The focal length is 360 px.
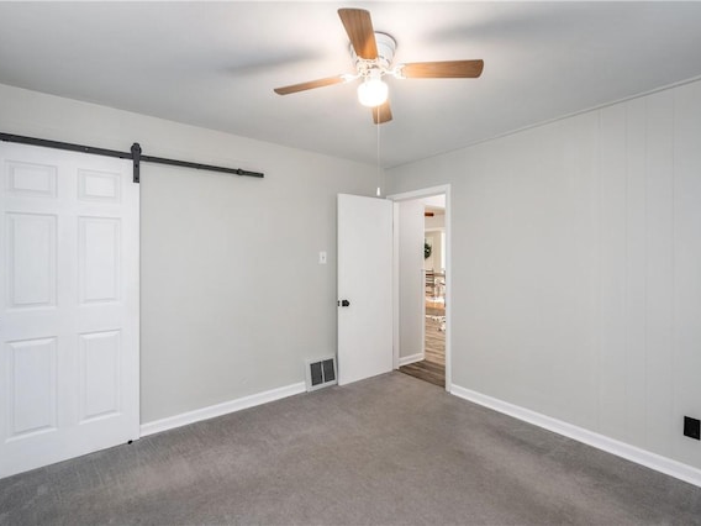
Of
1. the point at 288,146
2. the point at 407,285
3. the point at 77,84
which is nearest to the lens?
the point at 77,84

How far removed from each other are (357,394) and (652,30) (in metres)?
3.43

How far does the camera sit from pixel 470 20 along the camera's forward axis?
1660 mm

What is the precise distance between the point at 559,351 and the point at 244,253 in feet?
9.29

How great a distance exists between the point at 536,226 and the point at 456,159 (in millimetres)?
1100

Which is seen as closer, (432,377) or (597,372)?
(597,372)

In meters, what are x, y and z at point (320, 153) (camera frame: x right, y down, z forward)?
(-0.32, -1.18, 3.87)

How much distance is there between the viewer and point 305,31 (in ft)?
5.77

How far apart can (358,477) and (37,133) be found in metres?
3.12

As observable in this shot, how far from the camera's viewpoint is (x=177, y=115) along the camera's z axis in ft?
9.36

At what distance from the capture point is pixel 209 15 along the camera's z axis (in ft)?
5.44

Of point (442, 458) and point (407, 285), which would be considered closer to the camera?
point (442, 458)

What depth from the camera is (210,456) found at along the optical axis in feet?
8.38

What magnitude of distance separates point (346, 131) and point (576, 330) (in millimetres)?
2508

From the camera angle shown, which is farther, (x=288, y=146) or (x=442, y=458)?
(x=288, y=146)

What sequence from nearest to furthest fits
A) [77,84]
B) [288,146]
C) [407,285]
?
1. [77,84]
2. [288,146]
3. [407,285]

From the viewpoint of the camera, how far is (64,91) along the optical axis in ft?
8.05

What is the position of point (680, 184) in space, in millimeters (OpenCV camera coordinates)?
(2122, -503, 2261)

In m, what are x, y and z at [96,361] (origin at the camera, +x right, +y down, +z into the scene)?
(-1.83, 0.71, 2.62)

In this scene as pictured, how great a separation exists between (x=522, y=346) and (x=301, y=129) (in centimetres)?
271

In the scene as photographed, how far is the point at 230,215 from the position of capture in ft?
10.7

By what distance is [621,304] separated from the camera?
254cm

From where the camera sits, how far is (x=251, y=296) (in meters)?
3.39
